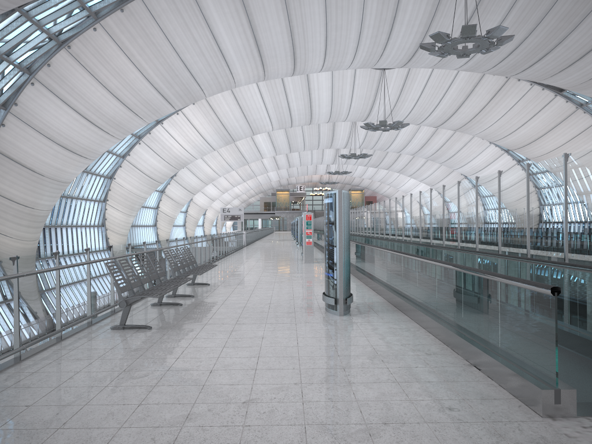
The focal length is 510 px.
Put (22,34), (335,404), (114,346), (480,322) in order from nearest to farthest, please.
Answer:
(335,404), (480,322), (114,346), (22,34)

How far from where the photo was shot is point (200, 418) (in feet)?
11.9

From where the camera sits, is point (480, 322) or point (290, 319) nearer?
point (480, 322)

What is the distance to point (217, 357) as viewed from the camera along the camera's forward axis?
17.4 ft

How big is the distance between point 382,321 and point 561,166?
10.0 ft

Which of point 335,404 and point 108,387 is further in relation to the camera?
point 108,387

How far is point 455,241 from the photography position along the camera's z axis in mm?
10330

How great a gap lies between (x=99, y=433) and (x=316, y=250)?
2436cm

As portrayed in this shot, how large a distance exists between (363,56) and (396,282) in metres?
25.9

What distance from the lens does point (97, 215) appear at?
45707mm

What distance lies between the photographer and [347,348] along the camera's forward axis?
562cm

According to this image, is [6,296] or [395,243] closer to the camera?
[6,296]

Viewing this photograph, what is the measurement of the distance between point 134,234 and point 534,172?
54203 millimetres

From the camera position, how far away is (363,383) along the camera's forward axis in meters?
4.39

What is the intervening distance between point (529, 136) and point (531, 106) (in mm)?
4171

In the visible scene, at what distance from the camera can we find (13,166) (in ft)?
92.7

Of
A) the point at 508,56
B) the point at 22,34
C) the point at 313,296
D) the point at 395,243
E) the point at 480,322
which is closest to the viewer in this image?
the point at 480,322

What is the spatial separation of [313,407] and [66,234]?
130ft

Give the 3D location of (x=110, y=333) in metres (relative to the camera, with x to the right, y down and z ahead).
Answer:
(-2.36, 1.42, 6.53)

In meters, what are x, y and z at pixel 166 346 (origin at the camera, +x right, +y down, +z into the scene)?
(-1.48, 1.41, 5.84)

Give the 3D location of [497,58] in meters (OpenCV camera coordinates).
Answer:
(12.49, -10.16, 31.78)

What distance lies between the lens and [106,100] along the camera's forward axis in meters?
28.4

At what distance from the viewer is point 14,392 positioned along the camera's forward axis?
424 cm
